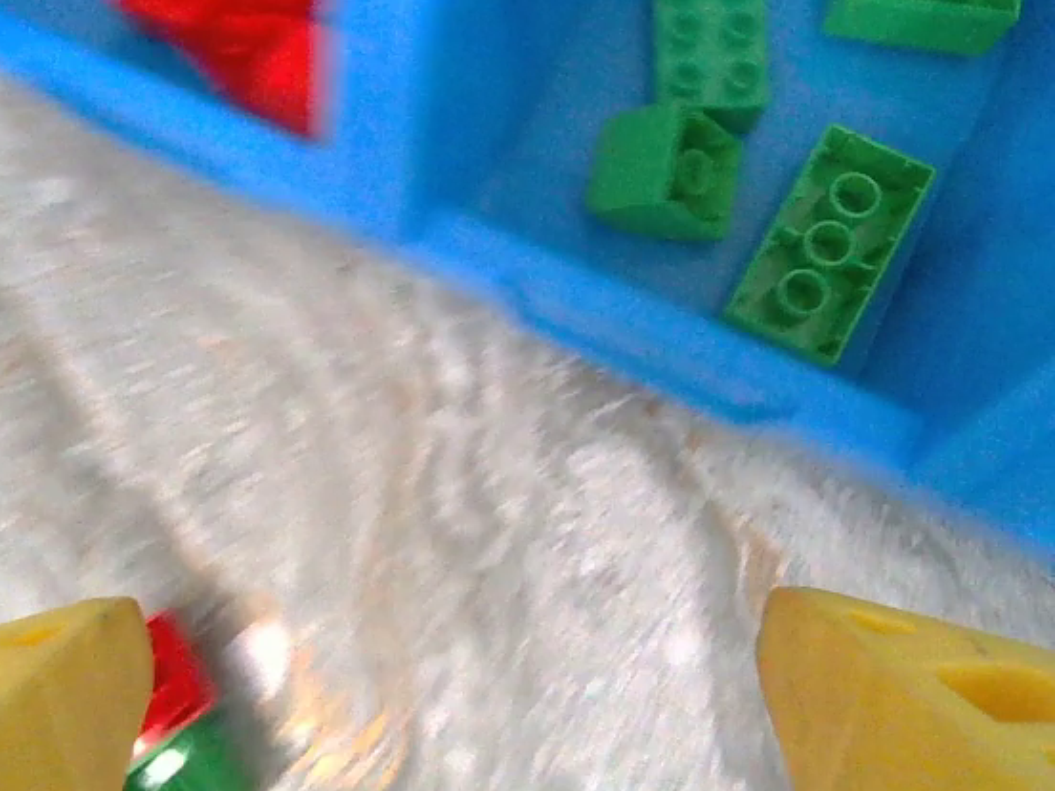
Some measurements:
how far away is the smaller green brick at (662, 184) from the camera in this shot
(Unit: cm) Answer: Its depth is about 21.0 centimeters.
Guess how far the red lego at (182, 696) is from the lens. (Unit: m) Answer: Around 0.214 meters.
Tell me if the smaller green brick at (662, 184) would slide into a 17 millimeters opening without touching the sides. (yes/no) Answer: no
